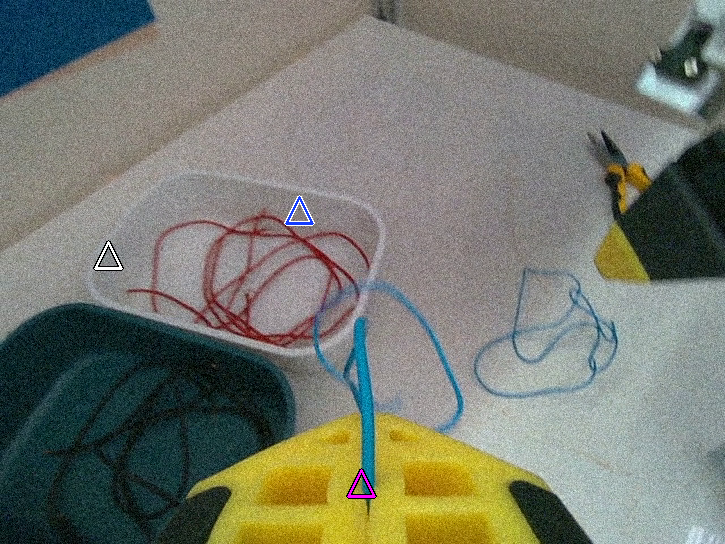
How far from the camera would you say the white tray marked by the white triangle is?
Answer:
about 0.395 m
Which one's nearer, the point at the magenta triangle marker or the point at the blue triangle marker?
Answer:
the point at the magenta triangle marker
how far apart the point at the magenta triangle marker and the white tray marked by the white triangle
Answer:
about 0.404 m
